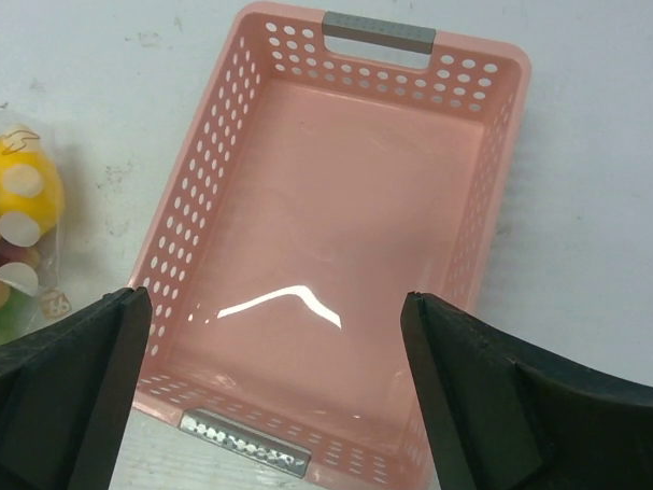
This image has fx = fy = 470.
(1) Which is the closer of the two, the spot at pixel (97, 372) or the spot at pixel (19, 315)?
Solution: The spot at pixel (97, 372).
(2) Please give distance of the spot at pixel (533, 348) from the spot at pixel (380, 433).
Solution: 0.265 meters.
(3) Say the depth of the spot at pixel (491, 418).
Solution: 0.092 meters.
(4) So how far away from us is the spot at pixel (496, 98) in this picture?
Solution: 0.350 meters.
(5) Compute the depth of the spot at pixel (118, 254) in camera coordinates.
Solution: 0.388 meters.
(6) So how far away from us is the spot at pixel (533, 348) in this picture?
Solution: 0.100 meters.
(7) How far does the spot at pixel (380, 433) lie from the point of view of this shot?
Solution: 0.340 meters.
